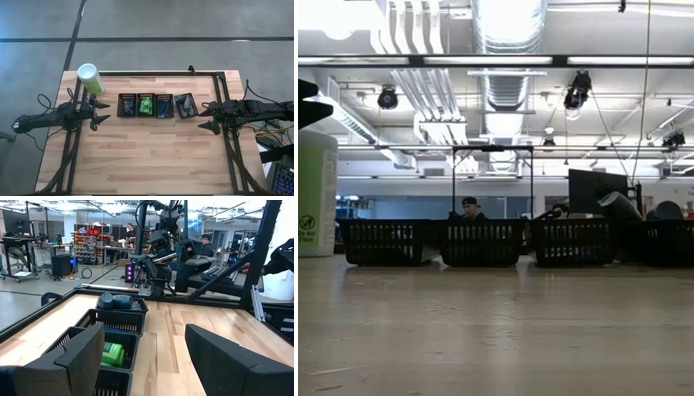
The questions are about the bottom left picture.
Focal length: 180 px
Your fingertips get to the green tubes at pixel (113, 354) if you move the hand 3.6 centimeters to the left, 12.1 centimeters down and 13.5 centimeters forward.
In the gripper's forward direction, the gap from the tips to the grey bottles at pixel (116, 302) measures 35.2 centimeters.
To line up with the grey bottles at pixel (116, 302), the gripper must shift left.
